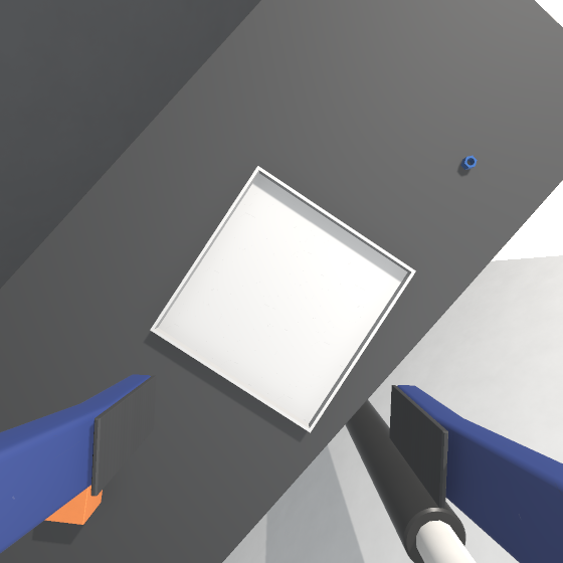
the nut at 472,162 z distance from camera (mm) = 408
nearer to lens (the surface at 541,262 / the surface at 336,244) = surface at 336,244
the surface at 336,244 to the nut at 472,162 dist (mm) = 231
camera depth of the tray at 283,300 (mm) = 404
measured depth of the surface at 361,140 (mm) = 407
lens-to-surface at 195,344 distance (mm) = 402
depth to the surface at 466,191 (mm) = 411
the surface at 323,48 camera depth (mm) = 404
